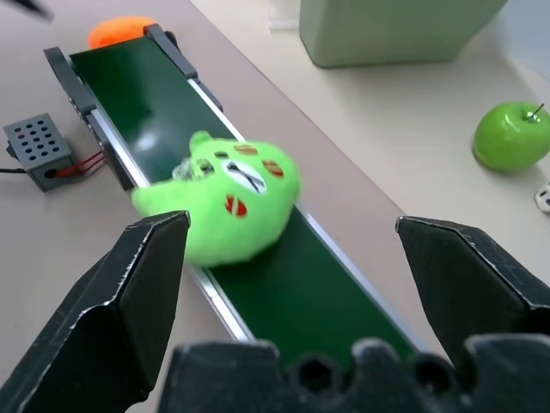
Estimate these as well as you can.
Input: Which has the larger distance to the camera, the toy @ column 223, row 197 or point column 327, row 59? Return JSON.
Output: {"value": "point column 327, row 59"}
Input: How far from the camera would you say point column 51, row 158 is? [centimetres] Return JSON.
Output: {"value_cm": 27.5}
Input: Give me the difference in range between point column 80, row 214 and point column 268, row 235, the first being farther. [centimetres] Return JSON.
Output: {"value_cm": 8.0}
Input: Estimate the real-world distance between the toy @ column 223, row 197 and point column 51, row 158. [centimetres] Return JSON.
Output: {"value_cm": 17.5}
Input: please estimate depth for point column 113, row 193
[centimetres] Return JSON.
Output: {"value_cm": 30.4}
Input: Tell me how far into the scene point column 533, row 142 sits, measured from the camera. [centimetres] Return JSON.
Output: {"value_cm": 34.4}
